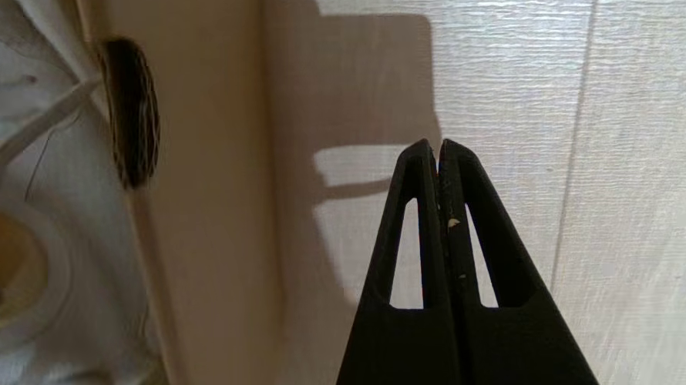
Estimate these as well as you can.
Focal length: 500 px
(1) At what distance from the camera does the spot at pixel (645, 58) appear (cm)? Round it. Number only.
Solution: 20
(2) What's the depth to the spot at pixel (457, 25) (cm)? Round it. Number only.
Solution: 20
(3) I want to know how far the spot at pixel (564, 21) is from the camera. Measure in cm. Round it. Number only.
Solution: 19
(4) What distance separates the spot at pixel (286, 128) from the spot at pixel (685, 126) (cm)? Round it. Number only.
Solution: 18
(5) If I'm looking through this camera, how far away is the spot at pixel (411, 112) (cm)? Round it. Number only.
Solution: 22
